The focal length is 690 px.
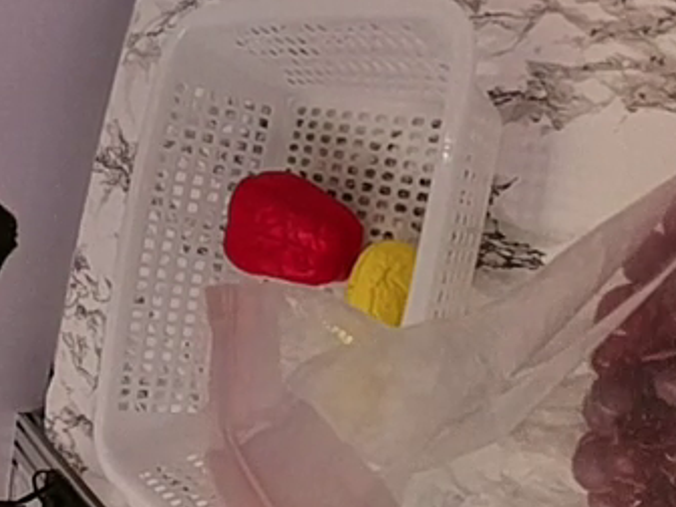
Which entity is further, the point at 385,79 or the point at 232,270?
the point at 232,270

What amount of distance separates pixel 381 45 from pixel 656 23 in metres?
0.157

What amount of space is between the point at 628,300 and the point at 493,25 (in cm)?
20.3

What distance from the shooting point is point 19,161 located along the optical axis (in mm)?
761

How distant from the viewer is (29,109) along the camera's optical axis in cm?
75.2

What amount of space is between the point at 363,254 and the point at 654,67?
0.201 meters

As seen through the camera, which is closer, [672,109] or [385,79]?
[672,109]

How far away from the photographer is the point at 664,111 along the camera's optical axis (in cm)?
33.7

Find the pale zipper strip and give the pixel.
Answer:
(286,497)

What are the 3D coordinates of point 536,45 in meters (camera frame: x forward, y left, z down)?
(0.393, -0.120, -0.123)

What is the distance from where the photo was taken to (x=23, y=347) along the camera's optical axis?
831 mm

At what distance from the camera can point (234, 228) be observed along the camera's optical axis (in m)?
0.449

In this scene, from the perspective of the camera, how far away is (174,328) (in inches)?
20.23

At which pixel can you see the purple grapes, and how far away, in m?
(674, 411), 0.283 m

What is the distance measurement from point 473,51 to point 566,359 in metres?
0.151

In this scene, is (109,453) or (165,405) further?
(165,405)

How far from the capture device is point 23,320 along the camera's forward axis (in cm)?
82.1

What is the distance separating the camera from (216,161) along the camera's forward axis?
0.507m

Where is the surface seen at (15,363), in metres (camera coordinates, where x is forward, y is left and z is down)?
(0.829, 0.416, 0.149)
